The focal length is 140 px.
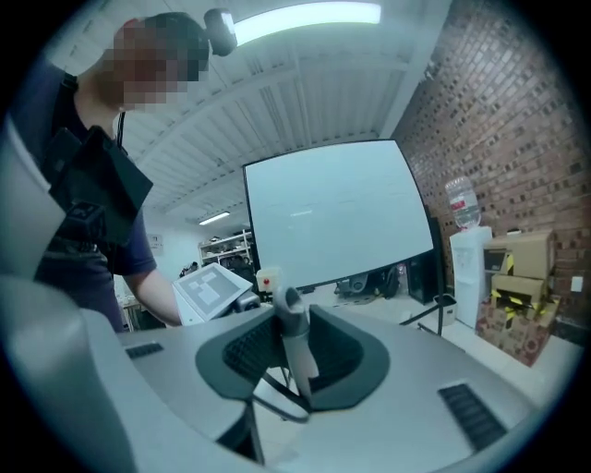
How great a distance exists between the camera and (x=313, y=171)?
0.820 m

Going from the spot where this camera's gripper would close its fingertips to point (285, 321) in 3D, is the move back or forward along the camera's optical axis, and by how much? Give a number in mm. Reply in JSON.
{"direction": "back", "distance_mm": 18}

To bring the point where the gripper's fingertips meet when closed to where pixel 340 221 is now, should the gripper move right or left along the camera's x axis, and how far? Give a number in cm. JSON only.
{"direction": "right", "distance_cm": 26.6}

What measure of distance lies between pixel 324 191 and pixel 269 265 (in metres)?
0.543

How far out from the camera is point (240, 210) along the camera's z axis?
11.839ft

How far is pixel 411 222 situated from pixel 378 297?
5.369ft

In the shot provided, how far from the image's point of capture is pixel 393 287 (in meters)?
1.736

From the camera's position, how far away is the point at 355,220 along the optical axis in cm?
76.8

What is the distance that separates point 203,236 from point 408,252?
473.5 centimetres

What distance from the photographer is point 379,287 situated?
1945mm

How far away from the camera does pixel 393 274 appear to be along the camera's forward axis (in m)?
1.752

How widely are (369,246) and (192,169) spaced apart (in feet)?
9.587

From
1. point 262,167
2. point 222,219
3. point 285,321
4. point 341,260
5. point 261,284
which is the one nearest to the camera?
point 285,321

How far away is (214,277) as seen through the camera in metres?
0.152

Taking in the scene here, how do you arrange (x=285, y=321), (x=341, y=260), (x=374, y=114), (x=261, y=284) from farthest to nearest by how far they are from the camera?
1. (x=374, y=114)
2. (x=341, y=260)
3. (x=261, y=284)
4. (x=285, y=321)

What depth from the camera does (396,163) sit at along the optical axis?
0.786 m

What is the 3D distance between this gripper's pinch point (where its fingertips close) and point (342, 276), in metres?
0.718

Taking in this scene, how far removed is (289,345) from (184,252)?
424.3cm

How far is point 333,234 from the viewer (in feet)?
2.527

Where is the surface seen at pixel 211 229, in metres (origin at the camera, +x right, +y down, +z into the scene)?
(-2.616, -0.113, 3.982)

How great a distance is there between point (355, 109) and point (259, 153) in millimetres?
1768

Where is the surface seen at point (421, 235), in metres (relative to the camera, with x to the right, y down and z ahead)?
(0.825, 0.013, 0.722)

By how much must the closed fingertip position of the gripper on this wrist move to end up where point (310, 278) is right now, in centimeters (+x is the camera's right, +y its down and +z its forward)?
(9.4, 20.2, 64.8)

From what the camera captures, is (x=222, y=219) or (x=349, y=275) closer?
(x=349, y=275)

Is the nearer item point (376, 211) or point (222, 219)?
point (376, 211)

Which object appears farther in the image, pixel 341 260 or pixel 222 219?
pixel 222 219

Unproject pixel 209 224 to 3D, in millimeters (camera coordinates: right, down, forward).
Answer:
(-2683, -285, 3922)
